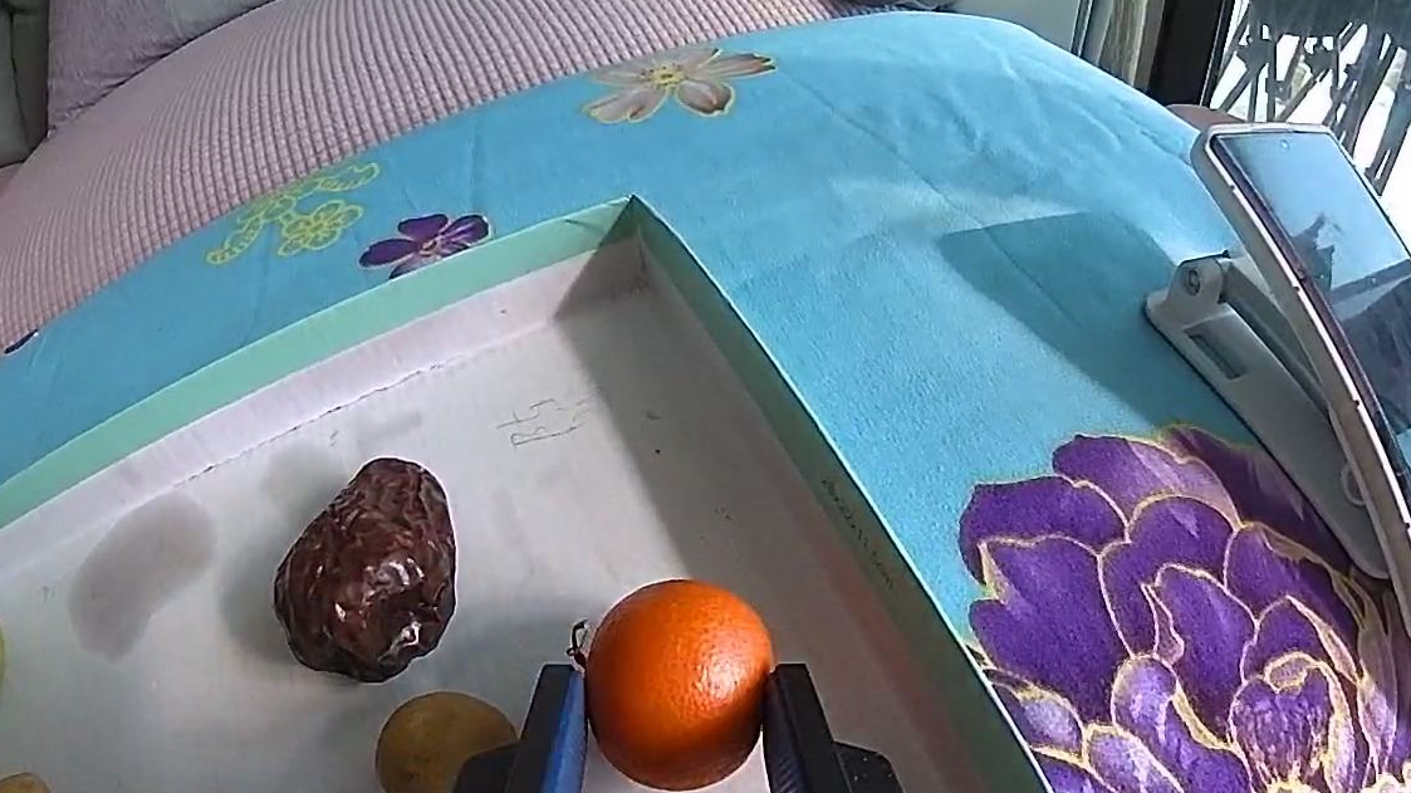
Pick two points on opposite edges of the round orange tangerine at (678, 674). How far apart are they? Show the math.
Physical size ≈ 3.5 cm
Opposite edges: (654, 582), (707, 786)
Size in the image = √((707 - 654)² + (786 - 582)²) = 211 px
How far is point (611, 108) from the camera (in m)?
0.295
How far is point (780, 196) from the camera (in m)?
0.241
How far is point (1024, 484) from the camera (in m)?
0.164
